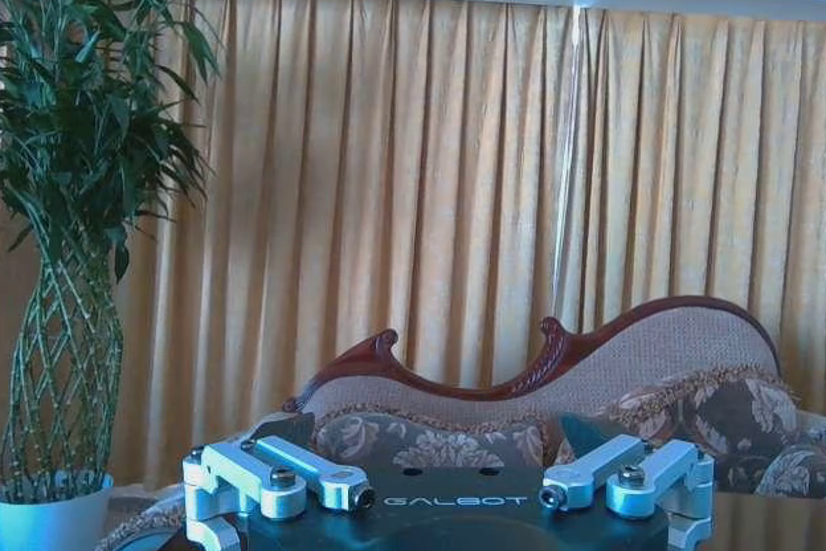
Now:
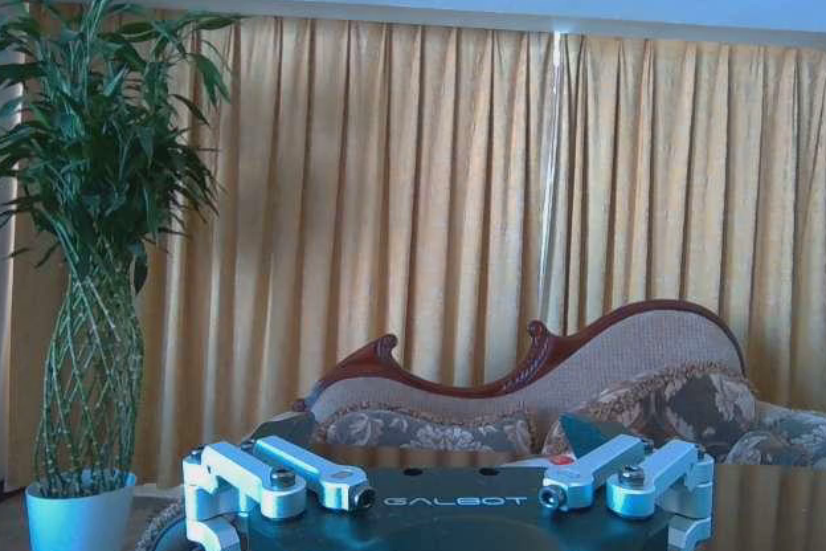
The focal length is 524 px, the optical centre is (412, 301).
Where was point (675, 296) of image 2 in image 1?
[701, 292]
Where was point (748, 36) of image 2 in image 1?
[788, 8]
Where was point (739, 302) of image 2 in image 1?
[771, 300]
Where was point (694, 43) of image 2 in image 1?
[726, 19]
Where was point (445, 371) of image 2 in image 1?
[450, 371]
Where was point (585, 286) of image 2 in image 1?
[603, 281]
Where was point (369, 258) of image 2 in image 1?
[371, 248]
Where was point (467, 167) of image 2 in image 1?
[478, 151]
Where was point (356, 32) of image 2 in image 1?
[360, 5]
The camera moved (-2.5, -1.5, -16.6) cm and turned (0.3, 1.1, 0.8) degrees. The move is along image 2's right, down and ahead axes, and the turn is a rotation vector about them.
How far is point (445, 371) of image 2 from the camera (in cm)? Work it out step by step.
Same point in image 1: (450, 371)
Lens distortion: small
With the camera's turn undone = (450, 371) rotated by (-0.3, -1.1, -0.8) degrees = (441, 373)
Parallax in x = 441 − 445 = -4 px, too small to triangulate
Depth by eye ≈ 248.0 cm
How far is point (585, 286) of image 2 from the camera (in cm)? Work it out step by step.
Same point in image 1: (603, 281)
Lens distortion: small
With the camera's turn undone = (603, 281) rotated by (-0.3, -1.1, -0.8) degrees = (591, 281)
Parallax in x = 591 − 585 = 6 px, too small to triangulate
Depth by eye ≈ 252.2 cm
